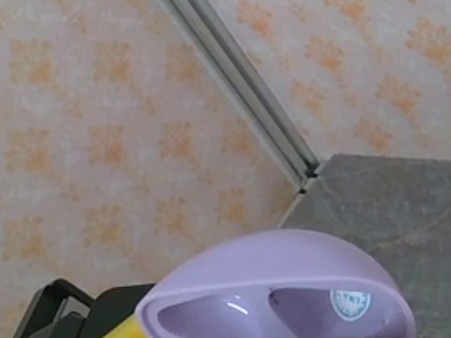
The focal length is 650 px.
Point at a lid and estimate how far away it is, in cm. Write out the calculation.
Position in the image: (287, 290)
Edges: (142, 299), (397, 289)
Apparent span = sqrt((397 - 142)^2 + (299 - 289)^2) = 255 px
True span ≈ 4.3 cm
Distance = focal length * true span / apparent span = 650 * 4.3 / 255 = 11.0 cm
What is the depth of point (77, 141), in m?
0.730
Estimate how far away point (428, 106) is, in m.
0.687
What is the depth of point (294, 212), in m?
0.836
